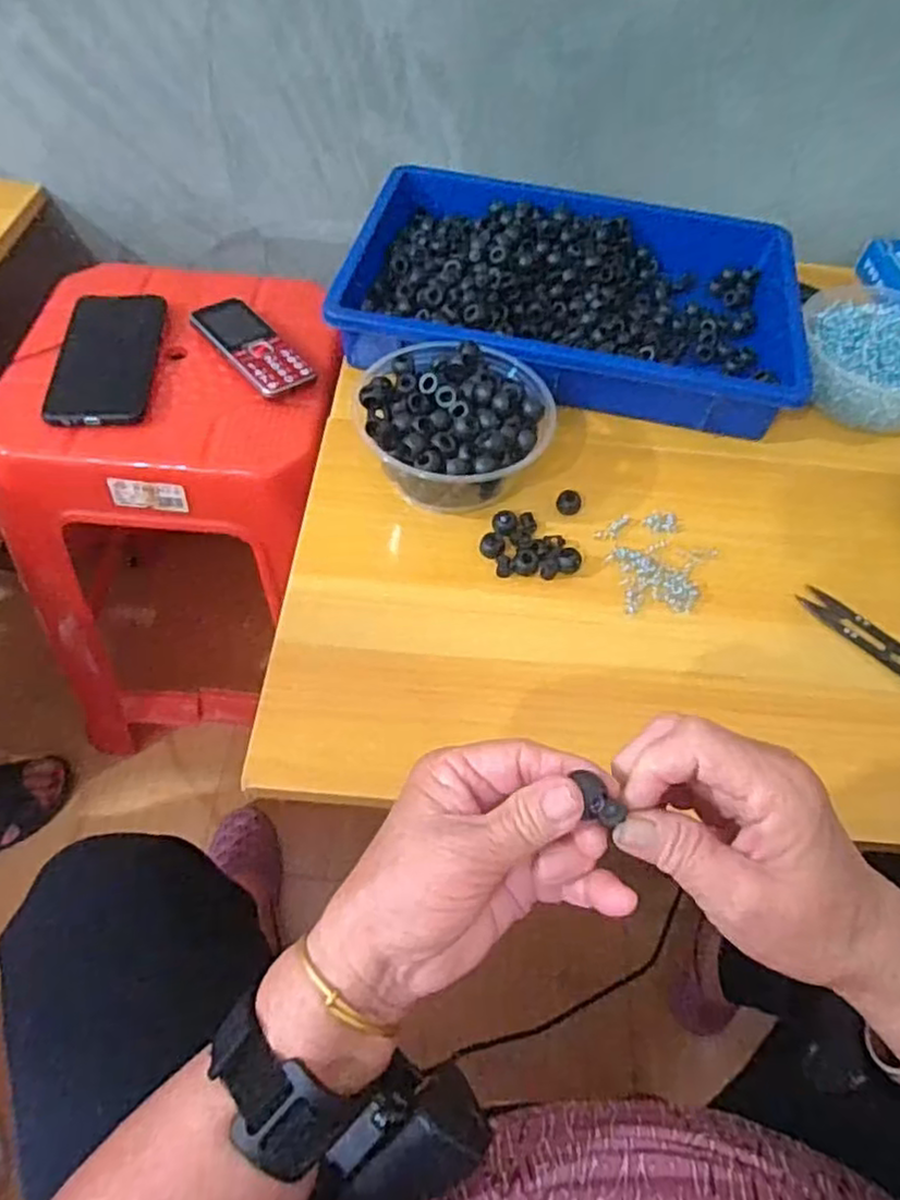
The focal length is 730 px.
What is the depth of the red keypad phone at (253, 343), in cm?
63.3
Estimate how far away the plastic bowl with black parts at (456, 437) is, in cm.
50.9
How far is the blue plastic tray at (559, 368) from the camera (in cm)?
61.3
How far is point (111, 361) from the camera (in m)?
0.614
